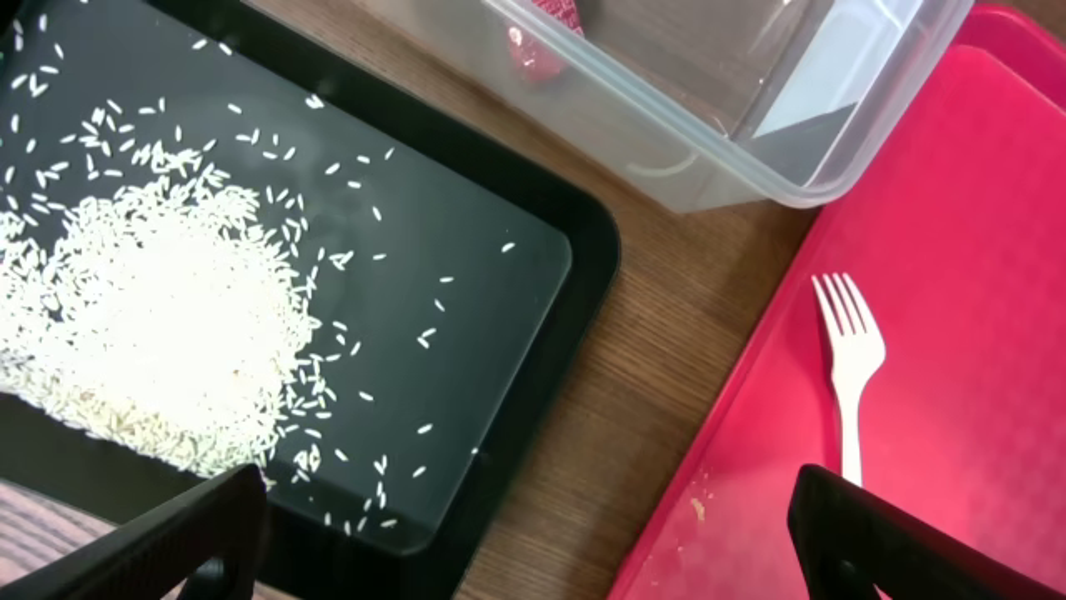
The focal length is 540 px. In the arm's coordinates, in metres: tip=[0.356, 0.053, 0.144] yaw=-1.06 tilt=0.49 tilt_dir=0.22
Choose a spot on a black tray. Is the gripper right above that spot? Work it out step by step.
Black tray: pixel (402, 564)
Going straight down, the gripper lands at: (480, 379)
Gap right in the picture ~ -0.034 m
Gap up in the picture ~ -0.081 m
Picture right, in the arm's axes = (cos(yaw), sin(yaw)) = (cos(-1.06), sin(-1.06)) = (0.489, -0.872)
Picture up, in the arm's axes = (-sin(yaw), cos(yaw)) = (0.872, 0.489)
Move = gap right * picture right + gap up * picture up = -0.034 * (0.489, -0.872) + (-0.081) * (0.872, 0.489) = (-0.087, -0.010) m
Goal = tip + move = (0.356, 0.053) + (-0.087, -0.010) = (0.269, 0.043) m
Distance to move = sqrt((-0.087)**2 + (-0.010)**2) = 0.088 m
Lined up (within 0.02 m)? 0.088 >= 0.02, so no
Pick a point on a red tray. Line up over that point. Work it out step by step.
Red tray: pixel (945, 230)
Going straight down, the gripper lands at: (480, 379)
Gap right in the picture ~ 0.244 m
Gap up in the picture ~ 0.076 m
Picture right, in the arm's axes = (cos(yaw), sin(yaw)) = (cos(-1.06), sin(-1.06)) = (0.489, -0.872)
Picture up, in the arm's axes = (-sin(yaw), cos(yaw)) = (0.872, 0.489)
Move = gap right * picture right + gap up * picture up = 0.244 * (0.489, -0.872) + 0.076 * (0.872, 0.489) = (0.186, -0.176) m
Goal = tip + move = (0.356, 0.053) + (0.186, -0.176) = (0.542, -0.123) m
Distance to move = sqrt(0.186**2 + (-0.176)**2) = 0.256 m
Lined up to begin with (within 0.02 m)? 0.256 >= 0.02, so no
